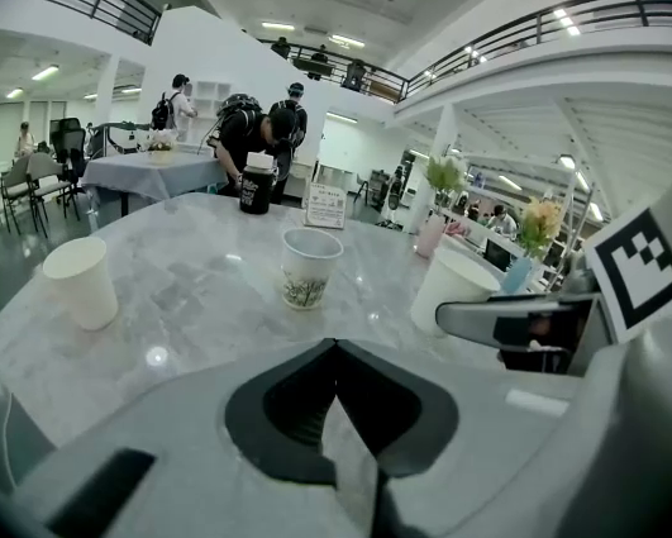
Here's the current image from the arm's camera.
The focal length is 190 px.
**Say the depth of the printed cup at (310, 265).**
20.2 cm.

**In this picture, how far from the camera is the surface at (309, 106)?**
260.0 cm.

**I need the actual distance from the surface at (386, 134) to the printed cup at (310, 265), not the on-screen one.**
564.0 cm.

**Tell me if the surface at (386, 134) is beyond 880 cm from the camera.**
No.

